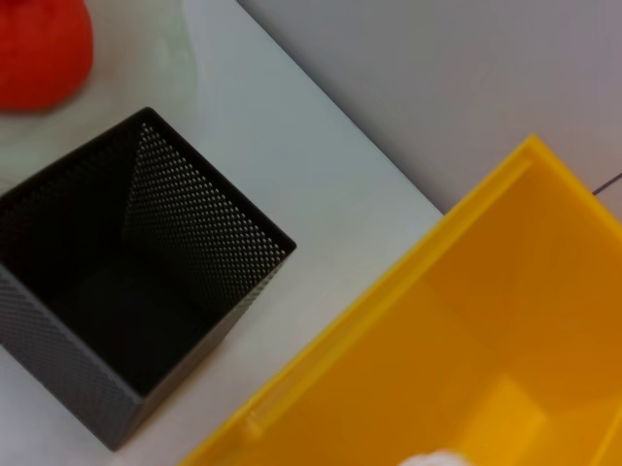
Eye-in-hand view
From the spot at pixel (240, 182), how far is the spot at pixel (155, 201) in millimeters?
~104 mm.
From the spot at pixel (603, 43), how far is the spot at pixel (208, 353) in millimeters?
~232 mm.
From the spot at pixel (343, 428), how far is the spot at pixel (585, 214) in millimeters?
~148 mm.
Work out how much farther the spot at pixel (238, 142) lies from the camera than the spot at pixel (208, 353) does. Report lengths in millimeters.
~67 mm.
